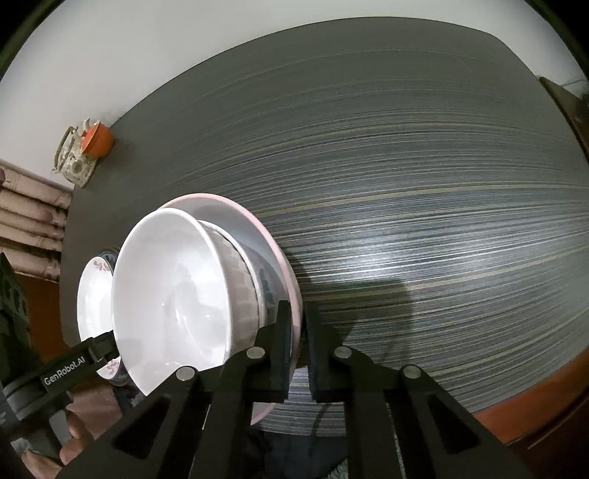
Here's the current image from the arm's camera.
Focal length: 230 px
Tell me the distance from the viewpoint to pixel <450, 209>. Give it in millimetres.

The photo places pixel <450, 209> at a depth of 151 millimetres.

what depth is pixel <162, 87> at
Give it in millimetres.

Relative to the camera, pixel <162, 87> sits at a depth of 326 millimetres.

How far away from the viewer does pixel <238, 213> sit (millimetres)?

Along the camera's viewing axis, pixel <238, 213> is 121 millimetres out.

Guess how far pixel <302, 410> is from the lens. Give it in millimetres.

From the lens, pixel <302, 410> is about 159 millimetres away.

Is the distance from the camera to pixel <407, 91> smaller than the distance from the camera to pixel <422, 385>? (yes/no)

No.

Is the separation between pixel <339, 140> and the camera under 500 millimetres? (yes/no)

Yes.

